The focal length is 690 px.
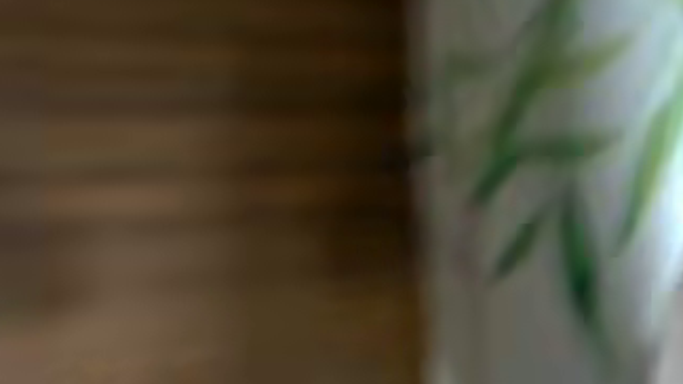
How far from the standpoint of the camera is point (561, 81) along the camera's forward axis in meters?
0.106

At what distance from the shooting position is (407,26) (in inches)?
4.35

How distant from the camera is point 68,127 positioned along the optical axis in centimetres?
10.5

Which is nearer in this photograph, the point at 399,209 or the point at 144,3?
the point at 144,3

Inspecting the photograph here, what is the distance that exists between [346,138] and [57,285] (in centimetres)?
5.0

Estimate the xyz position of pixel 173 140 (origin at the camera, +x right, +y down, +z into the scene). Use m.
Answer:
(-0.025, -0.008, 0.109)

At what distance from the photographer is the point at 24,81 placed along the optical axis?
0.102 m

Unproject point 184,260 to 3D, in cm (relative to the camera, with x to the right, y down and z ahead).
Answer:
(-2.5, 1.1, 11.7)

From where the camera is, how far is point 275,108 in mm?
111

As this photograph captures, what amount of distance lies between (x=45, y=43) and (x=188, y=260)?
0.039 meters

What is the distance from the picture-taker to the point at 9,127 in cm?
10.3

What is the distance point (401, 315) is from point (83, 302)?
0.179ft

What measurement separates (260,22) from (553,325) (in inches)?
2.88

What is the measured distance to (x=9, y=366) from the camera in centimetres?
11.6

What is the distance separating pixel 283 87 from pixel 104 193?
0.031 m

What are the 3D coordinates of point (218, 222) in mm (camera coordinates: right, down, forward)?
(-19, 5, 115)

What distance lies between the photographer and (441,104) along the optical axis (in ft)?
0.370

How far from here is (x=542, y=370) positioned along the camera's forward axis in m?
0.125
